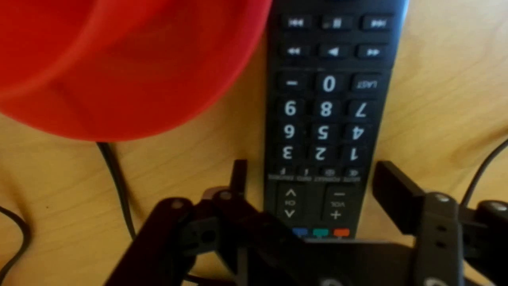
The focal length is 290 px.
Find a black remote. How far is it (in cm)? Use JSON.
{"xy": [334, 37], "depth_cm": 11.5}
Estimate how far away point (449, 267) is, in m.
0.07
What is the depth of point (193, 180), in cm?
18.2
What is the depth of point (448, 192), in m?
0.17
